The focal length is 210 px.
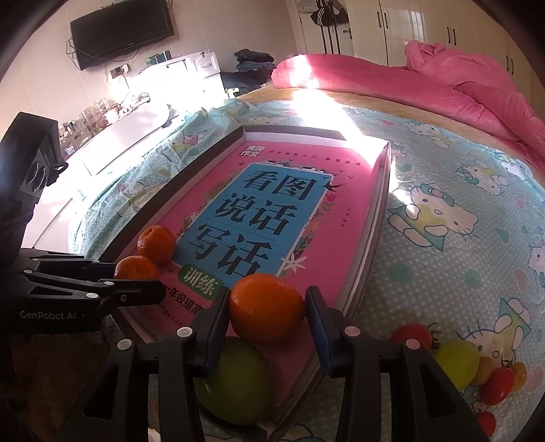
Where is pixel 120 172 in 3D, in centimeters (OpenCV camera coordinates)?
(-36.5, -15.9, 39.7)

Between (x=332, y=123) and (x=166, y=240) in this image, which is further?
(x=332, y=123)

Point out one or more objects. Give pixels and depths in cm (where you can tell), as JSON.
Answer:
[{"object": "yellow-green fruit", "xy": [456, 364]}, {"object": "pink blanket", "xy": [477, 88]}, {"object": "green apple", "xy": [238, 377], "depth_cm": 8.1}, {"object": "white cabinet", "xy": [112, 136], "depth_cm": 77.6}, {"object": "cartoon-print sheet", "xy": [443, 272], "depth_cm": 12.9}]

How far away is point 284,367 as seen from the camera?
0.11m

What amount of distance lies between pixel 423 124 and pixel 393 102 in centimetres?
17.6

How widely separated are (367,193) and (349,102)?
0.38 m

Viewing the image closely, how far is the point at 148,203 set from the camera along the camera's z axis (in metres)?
0.21

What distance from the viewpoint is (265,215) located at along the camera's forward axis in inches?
7.73

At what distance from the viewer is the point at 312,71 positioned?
0.56 m

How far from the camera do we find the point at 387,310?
0.12 m

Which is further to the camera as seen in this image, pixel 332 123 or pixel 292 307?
pixel 332 123

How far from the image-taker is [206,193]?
0.24 metres

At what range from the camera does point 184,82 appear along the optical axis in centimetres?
100.7

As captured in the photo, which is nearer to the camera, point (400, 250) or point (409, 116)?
point (400, 250)

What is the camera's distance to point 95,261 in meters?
0.13

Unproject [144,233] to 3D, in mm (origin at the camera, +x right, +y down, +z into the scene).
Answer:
(-119, -5, 172)

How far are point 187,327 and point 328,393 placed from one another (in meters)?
0.10

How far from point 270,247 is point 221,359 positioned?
3.99 inches
